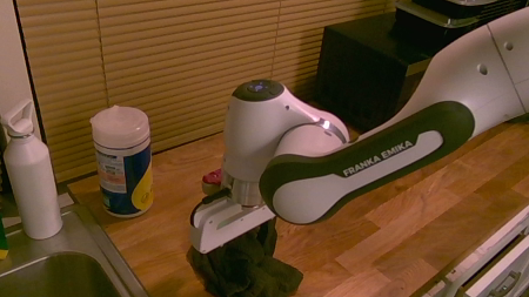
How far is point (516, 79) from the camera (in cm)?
48.8
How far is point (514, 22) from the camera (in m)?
0.495
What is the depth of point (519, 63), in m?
0.483
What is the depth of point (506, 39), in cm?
49.2
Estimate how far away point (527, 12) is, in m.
0.495
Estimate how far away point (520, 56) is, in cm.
48.2
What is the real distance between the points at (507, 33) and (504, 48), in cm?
1.8
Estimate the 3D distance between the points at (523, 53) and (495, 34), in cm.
3.7
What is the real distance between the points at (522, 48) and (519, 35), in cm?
1.5
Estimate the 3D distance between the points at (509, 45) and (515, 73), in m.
0.030
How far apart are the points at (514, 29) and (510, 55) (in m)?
0.029
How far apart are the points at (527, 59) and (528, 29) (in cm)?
3.1
